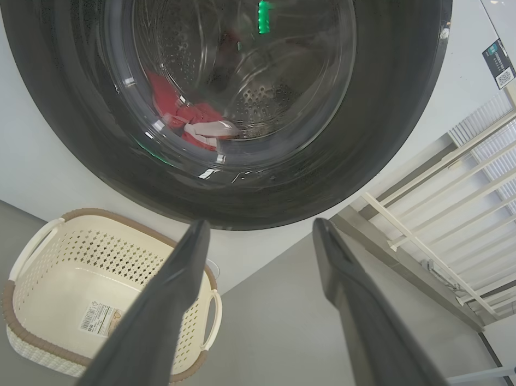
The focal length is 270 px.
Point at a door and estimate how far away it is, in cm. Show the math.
Location: (391, 102)
Edge pixels: (40, 112), (422, 112)
Size in pixels = 422 - 40 = 382 px
True size ≈ 48.7 cm
Distance = focal length * true size / size in pixels = 270 * 48.7 / 382 = 34.4 cm
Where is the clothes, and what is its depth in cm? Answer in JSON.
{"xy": [184, 113], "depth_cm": 43.9}
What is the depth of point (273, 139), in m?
0.440
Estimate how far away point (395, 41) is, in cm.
29.2
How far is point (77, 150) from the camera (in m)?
0.369
